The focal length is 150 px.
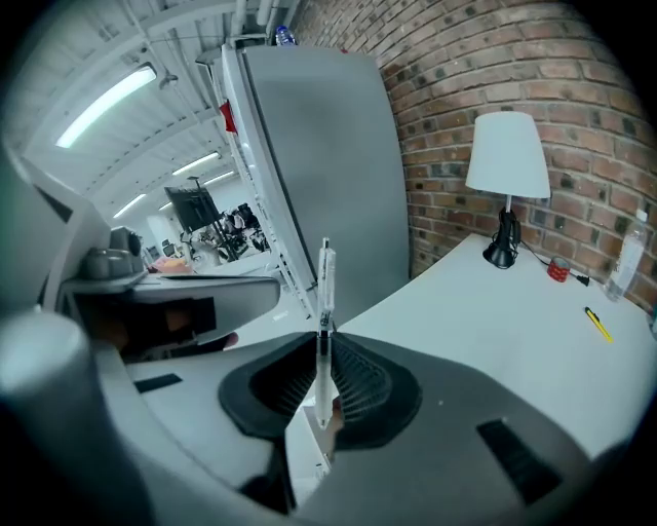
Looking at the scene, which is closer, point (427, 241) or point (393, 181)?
point (393, 181)

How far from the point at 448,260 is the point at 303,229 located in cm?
44.0

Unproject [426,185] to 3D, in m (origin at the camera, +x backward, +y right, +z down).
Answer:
(-0.556, 0.421, -0.302)

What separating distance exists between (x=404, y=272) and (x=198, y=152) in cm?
449.4

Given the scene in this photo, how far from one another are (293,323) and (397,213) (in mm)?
1259

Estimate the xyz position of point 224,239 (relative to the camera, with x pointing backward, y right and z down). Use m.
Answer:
(-2.494, -1.854, -0.306)

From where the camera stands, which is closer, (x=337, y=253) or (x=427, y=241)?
(x=337, y=253)

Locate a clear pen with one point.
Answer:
(325, 293)

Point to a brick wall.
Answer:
[575,83]

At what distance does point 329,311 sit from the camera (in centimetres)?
11.7

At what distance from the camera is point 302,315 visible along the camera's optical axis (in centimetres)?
141.6

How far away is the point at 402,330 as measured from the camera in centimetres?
25.7

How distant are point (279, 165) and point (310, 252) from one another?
27.8 centimetres

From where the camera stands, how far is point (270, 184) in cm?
37.8

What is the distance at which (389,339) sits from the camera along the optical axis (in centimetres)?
25.0

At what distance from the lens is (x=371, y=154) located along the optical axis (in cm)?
47.7

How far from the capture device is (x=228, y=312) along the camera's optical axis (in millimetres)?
75

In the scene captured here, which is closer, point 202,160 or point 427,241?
point 427,241

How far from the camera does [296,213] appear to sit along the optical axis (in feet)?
1.466
